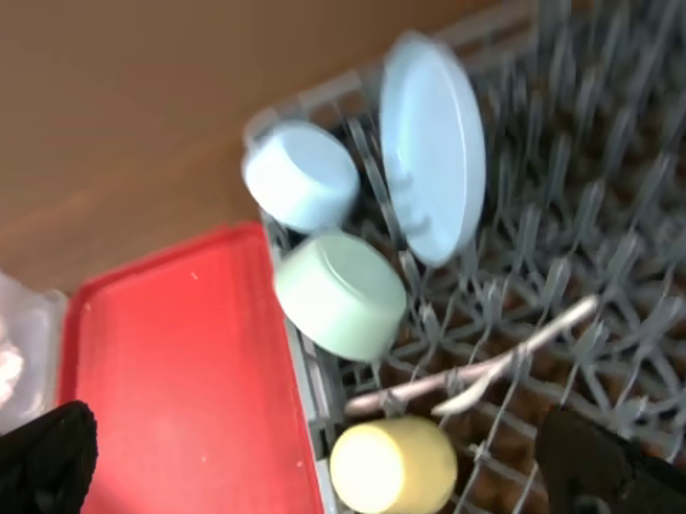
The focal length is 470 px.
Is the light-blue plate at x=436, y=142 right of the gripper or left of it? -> Right
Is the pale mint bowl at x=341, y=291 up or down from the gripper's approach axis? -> Down
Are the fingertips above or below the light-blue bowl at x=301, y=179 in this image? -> Below
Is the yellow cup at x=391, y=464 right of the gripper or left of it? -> Right
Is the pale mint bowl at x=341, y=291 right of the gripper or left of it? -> Right
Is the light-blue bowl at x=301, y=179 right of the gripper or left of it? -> Left
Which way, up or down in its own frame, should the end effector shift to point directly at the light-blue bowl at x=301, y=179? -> Down
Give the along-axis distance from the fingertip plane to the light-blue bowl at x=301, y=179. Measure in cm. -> 35.0cm
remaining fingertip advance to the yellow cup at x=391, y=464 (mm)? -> 151mm
